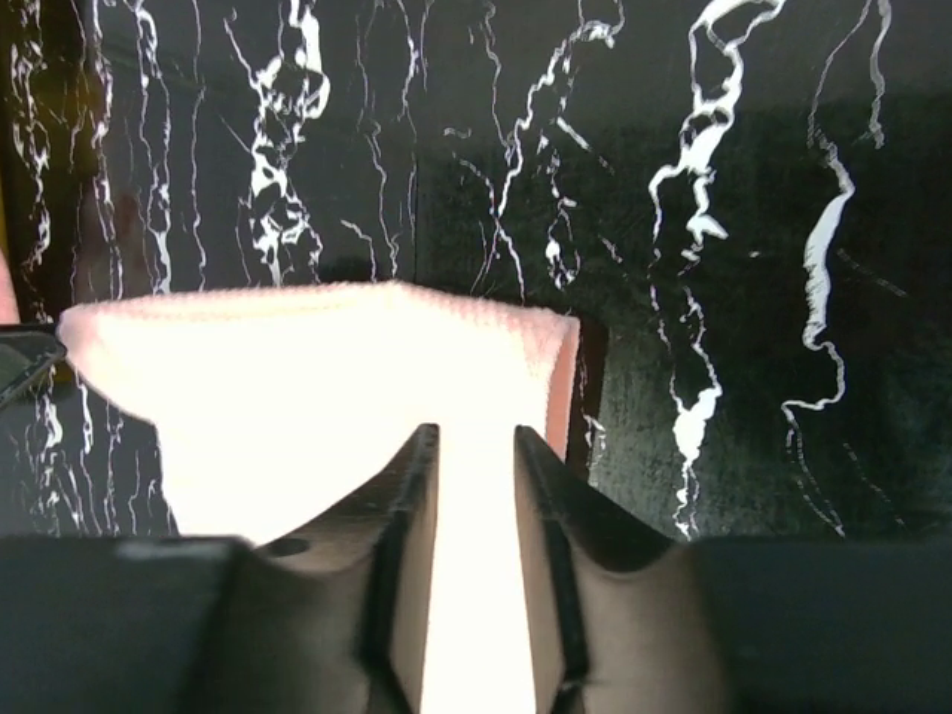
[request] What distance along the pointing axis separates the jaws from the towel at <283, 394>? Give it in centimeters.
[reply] Something like 9.1 cm.
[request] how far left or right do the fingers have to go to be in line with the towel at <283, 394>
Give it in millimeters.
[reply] Roughly 95 mm left for the towel at <283, 394>.
